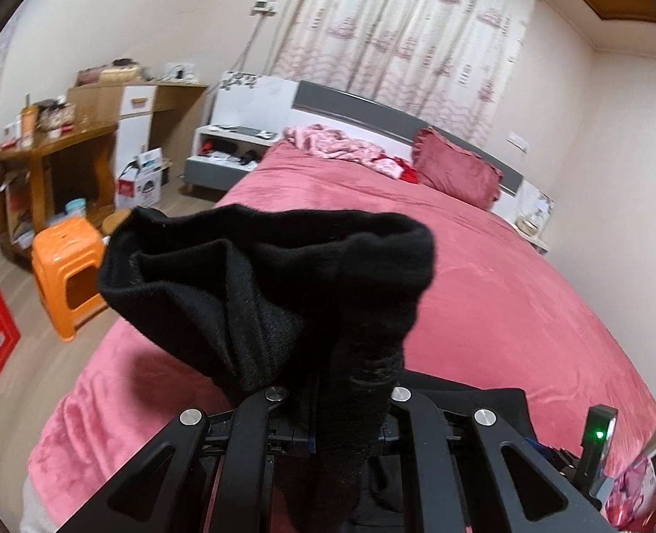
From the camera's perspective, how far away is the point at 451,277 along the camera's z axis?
62.1 cm

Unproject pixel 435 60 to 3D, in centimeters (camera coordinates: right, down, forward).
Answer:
(72.4, -143.4, 141.5)

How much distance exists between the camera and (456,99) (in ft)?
5.11

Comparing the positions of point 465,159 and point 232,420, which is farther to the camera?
point 465,159

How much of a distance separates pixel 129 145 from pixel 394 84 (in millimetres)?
1656

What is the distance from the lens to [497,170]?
172.1cm

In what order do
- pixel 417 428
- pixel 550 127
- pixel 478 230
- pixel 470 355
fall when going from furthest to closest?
pixel 550 127
pixel 478 230
pixel 470 355
pixel 417 428

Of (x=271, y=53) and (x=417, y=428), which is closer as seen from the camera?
(x=417, y=428)

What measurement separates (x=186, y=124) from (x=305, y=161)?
1.27 m

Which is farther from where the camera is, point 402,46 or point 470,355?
point 402,46

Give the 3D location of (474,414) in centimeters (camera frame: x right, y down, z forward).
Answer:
(4.0, 4.1, 6.1)

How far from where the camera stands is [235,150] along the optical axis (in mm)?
1678

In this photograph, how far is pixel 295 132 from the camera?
4.681ft

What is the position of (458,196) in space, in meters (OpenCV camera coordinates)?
(0.899, -0.488, 1.717)

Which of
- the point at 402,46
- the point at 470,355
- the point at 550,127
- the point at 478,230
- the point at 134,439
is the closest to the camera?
the point at 134,439

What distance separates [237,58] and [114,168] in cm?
119.8

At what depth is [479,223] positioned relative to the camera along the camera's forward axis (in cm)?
130.5

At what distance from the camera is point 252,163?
5.252ft

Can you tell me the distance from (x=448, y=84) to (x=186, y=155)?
200.9 cm

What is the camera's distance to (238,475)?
45mm

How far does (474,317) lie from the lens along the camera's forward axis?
49.9 centimetres

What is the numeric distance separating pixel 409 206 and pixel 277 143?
75.1 centimetres

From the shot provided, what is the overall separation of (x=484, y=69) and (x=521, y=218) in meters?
1.26
